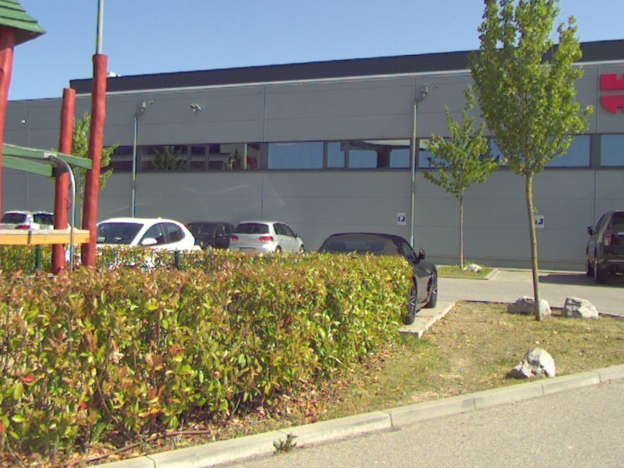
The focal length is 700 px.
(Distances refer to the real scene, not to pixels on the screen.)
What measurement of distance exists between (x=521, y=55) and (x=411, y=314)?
4.11 meters

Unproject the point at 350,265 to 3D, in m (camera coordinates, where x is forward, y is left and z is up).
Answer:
(6.77, -0.35, -0.28)

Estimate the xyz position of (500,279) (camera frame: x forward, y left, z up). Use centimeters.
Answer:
(1849, -469, -109)

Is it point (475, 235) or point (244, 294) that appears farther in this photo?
point (475, 235)

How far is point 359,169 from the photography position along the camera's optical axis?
89.3 feet

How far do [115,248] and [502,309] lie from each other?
21.0ft

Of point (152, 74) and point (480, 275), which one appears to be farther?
point (152, 74)

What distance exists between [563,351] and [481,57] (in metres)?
4.79

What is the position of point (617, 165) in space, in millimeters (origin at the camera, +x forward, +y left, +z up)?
(24786, -10082, 2230)

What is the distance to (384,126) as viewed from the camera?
88.5 ft

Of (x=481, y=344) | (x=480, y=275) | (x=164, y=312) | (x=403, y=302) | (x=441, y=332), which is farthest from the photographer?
(x=480, y=275)

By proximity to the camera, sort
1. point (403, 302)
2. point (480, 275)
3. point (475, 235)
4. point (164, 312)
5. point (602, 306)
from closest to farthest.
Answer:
1. point (164, 312)
2. point (403, 302)
3. point (602, 306)
4. point (480, 275)
5. point (475, 235)

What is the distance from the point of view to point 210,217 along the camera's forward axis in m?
28.9

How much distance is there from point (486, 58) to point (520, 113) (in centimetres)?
128

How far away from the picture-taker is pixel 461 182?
85.9 feet

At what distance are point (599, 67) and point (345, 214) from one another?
9.88 meters

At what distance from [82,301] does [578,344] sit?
274 inches

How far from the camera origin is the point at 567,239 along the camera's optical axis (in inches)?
992

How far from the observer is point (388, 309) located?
8.31 m

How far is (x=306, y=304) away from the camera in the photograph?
17.8 feet

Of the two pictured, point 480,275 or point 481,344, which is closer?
point 481,344

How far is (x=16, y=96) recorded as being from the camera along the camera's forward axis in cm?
3190

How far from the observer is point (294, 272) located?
17.5 feet
